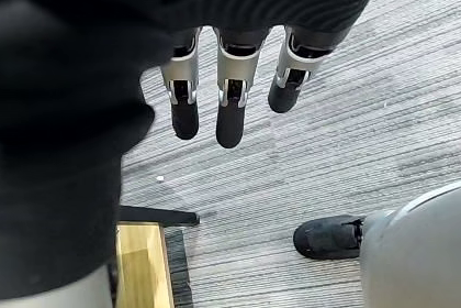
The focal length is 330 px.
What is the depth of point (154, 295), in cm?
53.4
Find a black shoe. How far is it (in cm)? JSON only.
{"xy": [325, 239], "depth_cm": 50.4}
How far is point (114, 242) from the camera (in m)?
0.069
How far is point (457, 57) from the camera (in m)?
0.491
